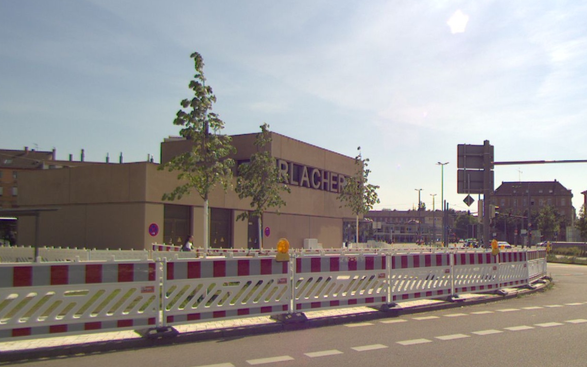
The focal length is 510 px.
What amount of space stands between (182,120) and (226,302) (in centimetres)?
459

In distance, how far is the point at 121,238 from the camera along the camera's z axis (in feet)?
77.5

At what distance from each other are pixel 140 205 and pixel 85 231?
3.75m

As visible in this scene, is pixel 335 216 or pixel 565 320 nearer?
pixel 565 320

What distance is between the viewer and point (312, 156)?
35423 millimetres

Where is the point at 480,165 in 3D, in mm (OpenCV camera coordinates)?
(9244, -909, 24173)

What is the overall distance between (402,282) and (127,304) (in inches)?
314

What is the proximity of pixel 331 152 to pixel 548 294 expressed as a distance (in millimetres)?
26536

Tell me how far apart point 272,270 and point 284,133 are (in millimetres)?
24353

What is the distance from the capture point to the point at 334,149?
38125 mm

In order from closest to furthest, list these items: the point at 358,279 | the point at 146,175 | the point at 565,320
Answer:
the point at 565,320 < the point at 358,279 < the point at 146,175

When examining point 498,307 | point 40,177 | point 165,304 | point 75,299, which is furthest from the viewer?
point 40,177

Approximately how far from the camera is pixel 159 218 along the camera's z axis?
2385cm

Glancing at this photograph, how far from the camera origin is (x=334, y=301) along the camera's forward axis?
9272 mm

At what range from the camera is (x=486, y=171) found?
24.4 meters

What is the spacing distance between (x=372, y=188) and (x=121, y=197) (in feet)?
37.9

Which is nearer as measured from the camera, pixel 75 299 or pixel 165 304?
pixel 165 304

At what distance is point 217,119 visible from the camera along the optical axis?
12967mm

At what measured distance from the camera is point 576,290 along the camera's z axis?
498 inches

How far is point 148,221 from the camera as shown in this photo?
23470mm

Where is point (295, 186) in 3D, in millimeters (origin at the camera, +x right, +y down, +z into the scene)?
(209, 196, 33435)

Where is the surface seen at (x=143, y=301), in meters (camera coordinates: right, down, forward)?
(-3.26, 2.50, 11.64)

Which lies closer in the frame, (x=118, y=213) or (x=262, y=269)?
(x=262, y=269)
